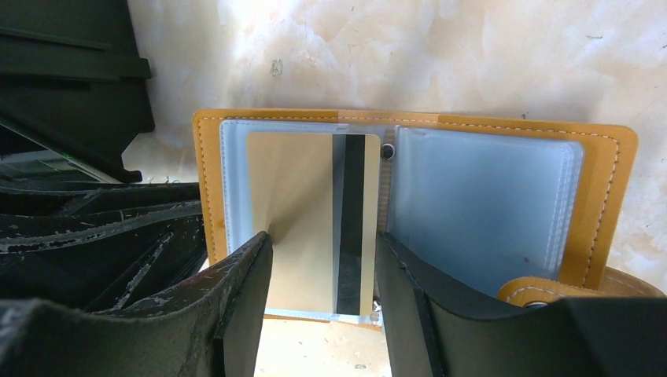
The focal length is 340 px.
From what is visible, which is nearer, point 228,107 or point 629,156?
point 629,156

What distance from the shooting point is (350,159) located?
13.5 centimetres

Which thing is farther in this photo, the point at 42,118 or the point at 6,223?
the point at 42,118

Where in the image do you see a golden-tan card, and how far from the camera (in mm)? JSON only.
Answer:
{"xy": [298, 204], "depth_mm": 143}

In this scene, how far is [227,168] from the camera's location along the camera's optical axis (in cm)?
14.1

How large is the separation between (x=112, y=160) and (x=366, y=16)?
5.23 inches

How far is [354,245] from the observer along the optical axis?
0.145m

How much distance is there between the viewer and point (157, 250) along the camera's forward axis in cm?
13.6

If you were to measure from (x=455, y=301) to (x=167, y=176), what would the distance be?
0.175 m

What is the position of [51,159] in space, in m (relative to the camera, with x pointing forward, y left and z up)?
(0.167, 0.141, 0.015)

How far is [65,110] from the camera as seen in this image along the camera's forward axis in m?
0.141

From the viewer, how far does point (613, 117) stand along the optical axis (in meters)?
0.113

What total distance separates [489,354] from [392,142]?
0.304ft

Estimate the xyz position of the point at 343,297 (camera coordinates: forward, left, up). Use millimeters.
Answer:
(151, -4, -47)

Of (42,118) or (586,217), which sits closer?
(586,217)

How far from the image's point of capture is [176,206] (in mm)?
154

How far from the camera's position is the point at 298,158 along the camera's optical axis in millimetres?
137

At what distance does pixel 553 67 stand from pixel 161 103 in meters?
0.183

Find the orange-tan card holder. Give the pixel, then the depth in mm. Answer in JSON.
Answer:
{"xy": [606, 196], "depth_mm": 109}
